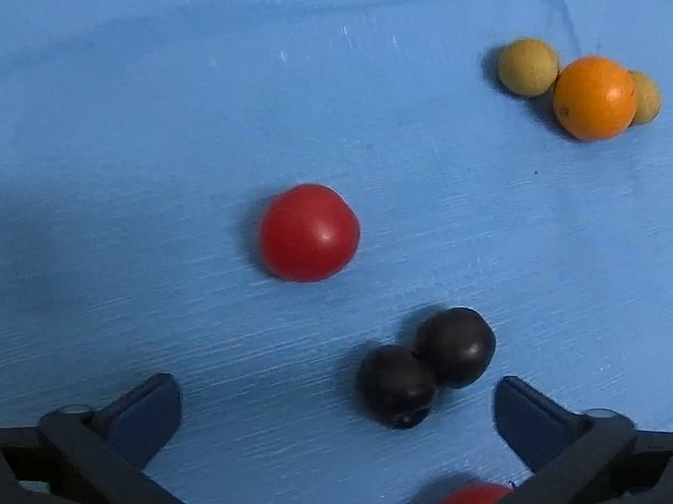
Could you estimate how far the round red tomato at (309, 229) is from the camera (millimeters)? ~153 millimeters
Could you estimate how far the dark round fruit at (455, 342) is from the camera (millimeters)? ~158 millimeters
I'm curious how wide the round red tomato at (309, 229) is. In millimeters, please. ~31 millimeters
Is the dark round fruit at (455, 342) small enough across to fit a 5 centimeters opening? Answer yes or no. yes
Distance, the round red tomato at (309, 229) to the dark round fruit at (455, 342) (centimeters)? ~5.7 centimeters
